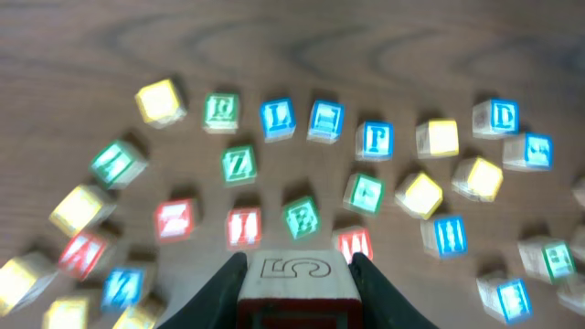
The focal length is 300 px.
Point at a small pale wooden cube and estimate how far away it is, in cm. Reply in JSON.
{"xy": [437, 138], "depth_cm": 30.1}
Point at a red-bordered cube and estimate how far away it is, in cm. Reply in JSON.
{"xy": [244, 220], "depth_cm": 28.0}
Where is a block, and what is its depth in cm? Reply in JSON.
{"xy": [496, 113], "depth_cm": 30.7}
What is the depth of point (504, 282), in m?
0.297
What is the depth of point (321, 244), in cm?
31.3
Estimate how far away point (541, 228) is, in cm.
33.2
